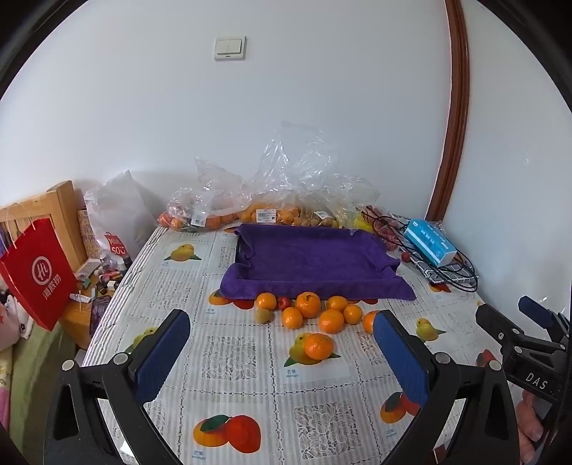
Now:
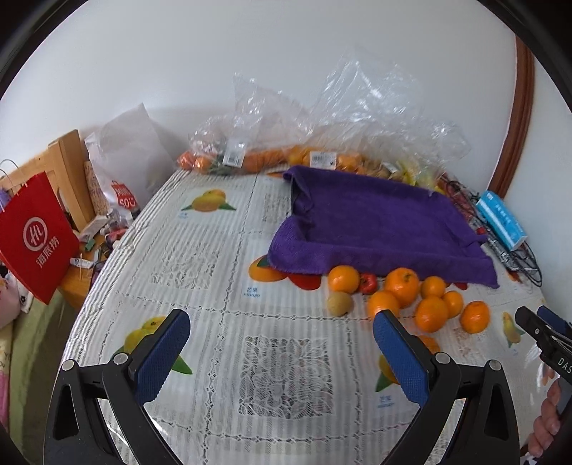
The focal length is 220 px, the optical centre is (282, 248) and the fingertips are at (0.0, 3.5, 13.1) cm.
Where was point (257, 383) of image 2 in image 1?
[212, 359]
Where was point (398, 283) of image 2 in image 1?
[303, 302]
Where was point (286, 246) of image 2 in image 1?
[229, 283]
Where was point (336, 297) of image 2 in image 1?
[260, 312]
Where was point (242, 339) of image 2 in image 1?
[204, 337]
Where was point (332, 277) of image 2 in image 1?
[258, 300]
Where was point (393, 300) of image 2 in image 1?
[298, 313]
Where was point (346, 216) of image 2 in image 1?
[278, 260]
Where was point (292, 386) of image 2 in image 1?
[232, 361]
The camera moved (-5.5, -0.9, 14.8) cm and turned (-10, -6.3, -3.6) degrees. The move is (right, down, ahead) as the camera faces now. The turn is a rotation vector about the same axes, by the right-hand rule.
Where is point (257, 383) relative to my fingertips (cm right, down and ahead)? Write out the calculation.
Same point in image 1: (212, 359)
Lens distortion: significant, but it mostly cancels in the depth
Without the rotation = (212, 359) rotated by (10, 6.3, 3.6) degrees = (236, 309)
Shift in y = 309 − 383 = -74 px
Pixels from centre = 309 − 248 = 61 px
Depth = (focal length × move down − pixels from centre × move ahead) ÷ shift = (220 × (-0.9) − 61 × 14.8) ÷ (-74) = (-198 − 902.8) ÷ (-74) = -1100.8 ÷ (-74) = 14.9 cm
Right of the camera ≈ -1.9 cm
Down from the camera ≈ 10.7 cm
From the fingertips = (right, down, depth) − fingertips = (-1.9, 10.7, 14.9) − (0.0, 3.5, 13.1) = (-1.9, 7.2, 1.8) cm
Between the fingers? no
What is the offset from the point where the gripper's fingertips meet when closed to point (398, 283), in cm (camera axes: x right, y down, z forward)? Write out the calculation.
Same point in image 1: (303, 302)
Lens distortion: too large to triangulate
Depth ≈ 20.5 cm
Right of the camera ≈ 12.1 cm
Down from the camera ≈ 3.7 cm
From the fingertips = (right, down, depth) − fingertips = (12.1, 3.7, 20.5) − (0.0, 3.5, 13.1) = (12.1, 0.2, 7.4) cm
Between the fingers? no
